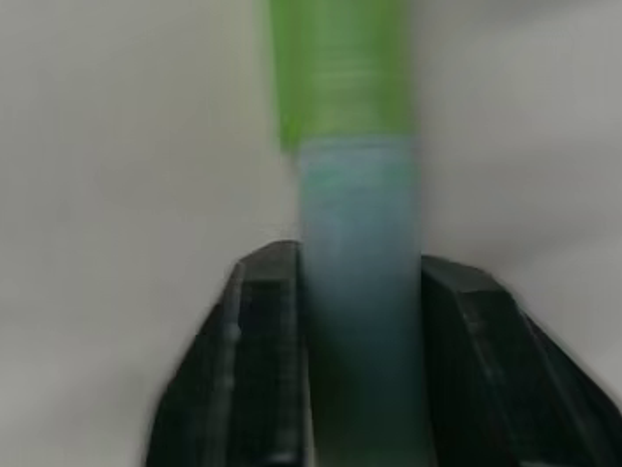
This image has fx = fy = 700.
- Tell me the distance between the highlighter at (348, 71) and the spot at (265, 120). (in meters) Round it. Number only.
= 0.03
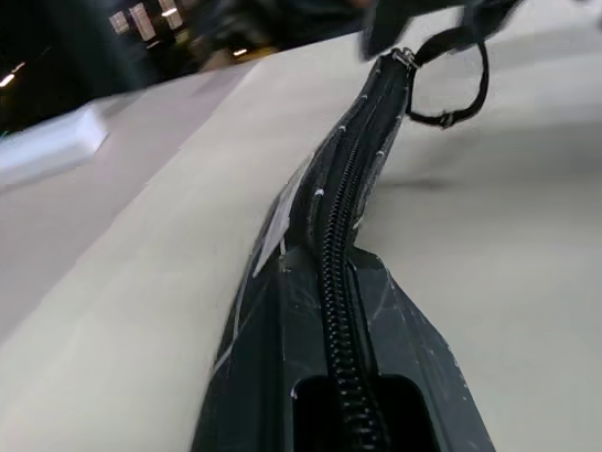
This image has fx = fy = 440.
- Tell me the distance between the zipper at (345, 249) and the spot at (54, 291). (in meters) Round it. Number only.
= 0.29
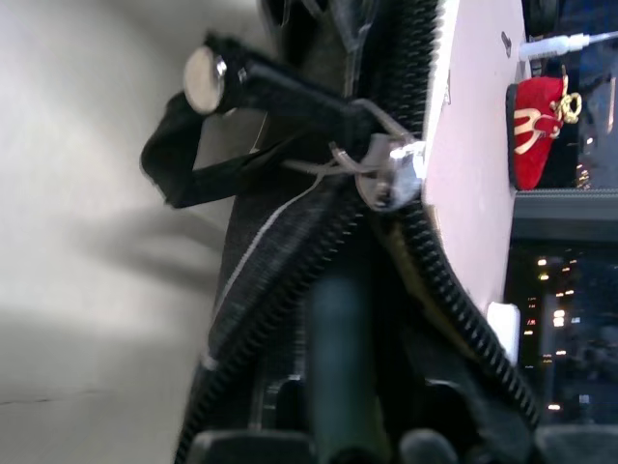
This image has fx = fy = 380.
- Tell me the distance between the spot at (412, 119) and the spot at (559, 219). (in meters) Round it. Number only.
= 1.02
